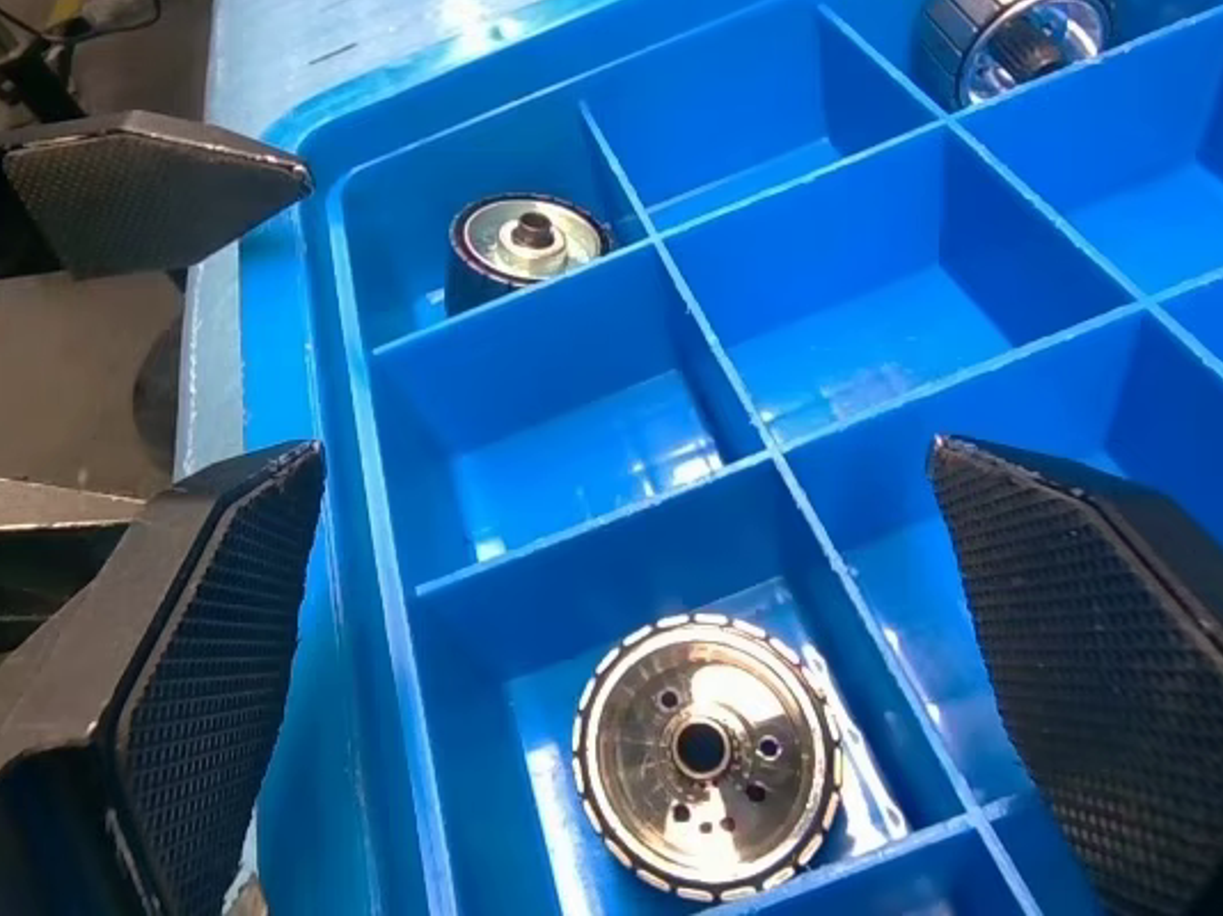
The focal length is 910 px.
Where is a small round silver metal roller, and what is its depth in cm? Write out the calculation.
Location: (706, 743)
Edge pixels: (587, 813), (824, 704)
Span in the image = √((824 − 587)² + (813 − 704)²) = 261 px
Physical span ≈ 3.6 cm
Depth = focal length × physical span ÷ span in the image = 910 × 3.6 ÷ 261 = 12.6 cm
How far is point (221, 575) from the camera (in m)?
0.08
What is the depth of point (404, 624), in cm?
12.3
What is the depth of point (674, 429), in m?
0.18
